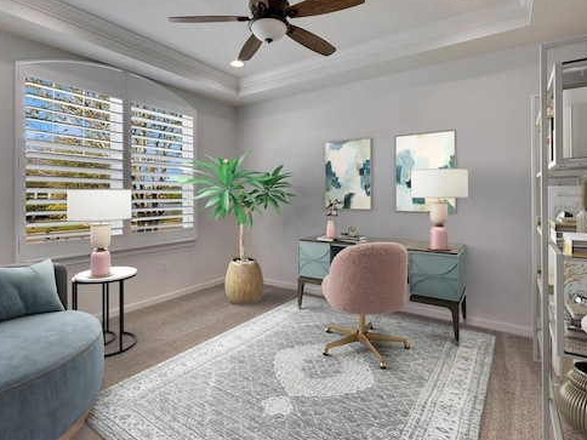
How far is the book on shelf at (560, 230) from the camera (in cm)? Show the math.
Edge pixels: (560, 220), (560, 246)
Real size ≈ 14.0 cm
Size in pixels = 246 - 220 = 26 px
Focal length ≈ 340 px
Distance from the camera = focal length × real size / size in pixels = 340 × 14.0 / 26 = 183.1 cm
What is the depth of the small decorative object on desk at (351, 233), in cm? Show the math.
Edge pixels: (335, 238), (366, 239)
Real size ≈ 32.2 cm
Size in pixels = √((366 - 335)² + (239 - 238)²) = 31 px
Distance from the camera = focal length × real size / size in pixels = 340 × 32.2 / 31 = 353.2 cm
